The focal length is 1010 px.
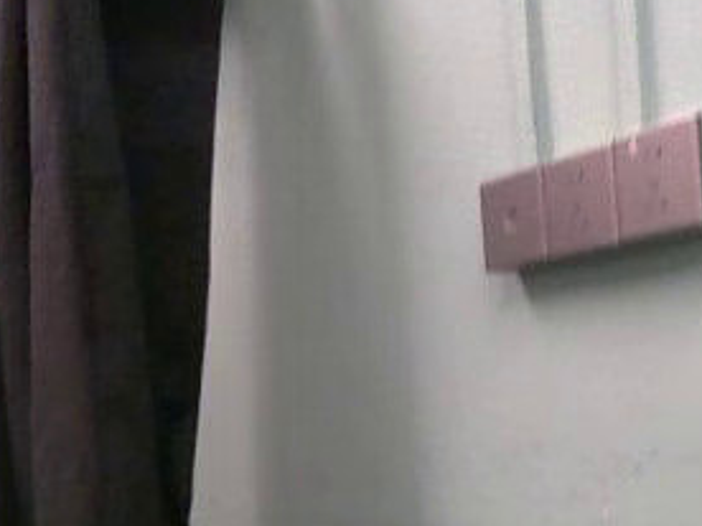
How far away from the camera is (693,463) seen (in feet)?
2.62

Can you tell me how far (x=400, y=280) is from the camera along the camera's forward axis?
3.794 feet

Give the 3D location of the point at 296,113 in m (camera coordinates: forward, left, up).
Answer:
(1.368, 0.070, 0.195)

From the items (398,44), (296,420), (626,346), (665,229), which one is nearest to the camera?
(665,229)

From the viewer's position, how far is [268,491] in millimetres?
1395

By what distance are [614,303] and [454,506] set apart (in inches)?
12.23

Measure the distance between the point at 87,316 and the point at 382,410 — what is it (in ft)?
1.15

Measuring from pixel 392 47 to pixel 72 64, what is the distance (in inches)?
13.88

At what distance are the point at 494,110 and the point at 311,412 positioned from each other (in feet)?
1.60

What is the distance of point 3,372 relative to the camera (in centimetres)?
113.9

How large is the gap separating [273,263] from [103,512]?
18.99 inches

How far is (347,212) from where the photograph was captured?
1.26m

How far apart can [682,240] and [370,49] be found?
0.53m

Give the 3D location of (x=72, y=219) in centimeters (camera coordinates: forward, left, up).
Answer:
(106.8, 28.6, 4.2)

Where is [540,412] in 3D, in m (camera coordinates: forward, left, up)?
(0.954, -0.184, -0.146)

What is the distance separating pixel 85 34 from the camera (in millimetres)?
1129

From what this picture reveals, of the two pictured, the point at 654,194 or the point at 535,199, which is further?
the point at 535,199

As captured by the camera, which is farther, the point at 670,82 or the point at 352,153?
the point at 352,153

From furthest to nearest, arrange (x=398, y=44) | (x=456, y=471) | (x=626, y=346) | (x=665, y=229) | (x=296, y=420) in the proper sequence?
1. (x=296, y=420)
2. (x=398, y=44)
3. (x=456, y=471)
4. (x=626, y=346)
5. (x=665, y=229)

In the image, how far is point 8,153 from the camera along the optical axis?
3.751 ft

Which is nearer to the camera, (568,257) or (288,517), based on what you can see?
(568,257)

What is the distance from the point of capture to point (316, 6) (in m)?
1.33

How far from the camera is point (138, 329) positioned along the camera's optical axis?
1.09m
